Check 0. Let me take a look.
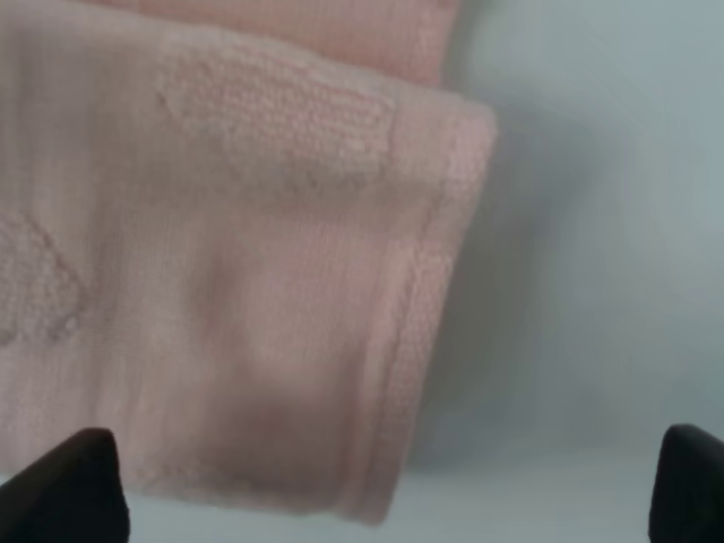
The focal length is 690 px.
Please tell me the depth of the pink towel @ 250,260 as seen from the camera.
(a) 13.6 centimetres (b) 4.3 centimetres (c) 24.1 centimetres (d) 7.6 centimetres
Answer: (a) 13.6 centimetres
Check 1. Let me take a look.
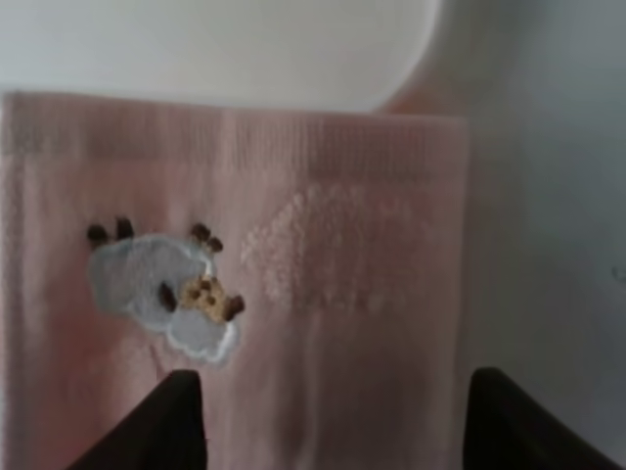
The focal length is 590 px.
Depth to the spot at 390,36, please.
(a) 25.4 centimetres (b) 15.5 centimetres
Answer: (b) 15.5 centimetres
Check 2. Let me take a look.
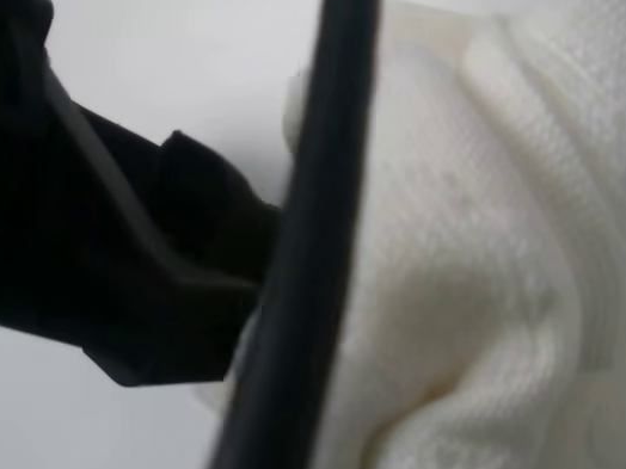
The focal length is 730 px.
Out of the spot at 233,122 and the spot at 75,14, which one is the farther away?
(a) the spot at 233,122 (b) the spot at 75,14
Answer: (b) the spot at 75,14
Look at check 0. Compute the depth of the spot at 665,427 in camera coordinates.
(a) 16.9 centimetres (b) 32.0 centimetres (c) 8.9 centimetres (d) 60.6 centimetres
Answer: (a) 16.9 centimetres
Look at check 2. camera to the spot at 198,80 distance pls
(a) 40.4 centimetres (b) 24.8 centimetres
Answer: (b) 24.8 centimetres
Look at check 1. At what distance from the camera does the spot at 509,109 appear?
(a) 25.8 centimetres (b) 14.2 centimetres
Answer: (b) 14.2 centimetres
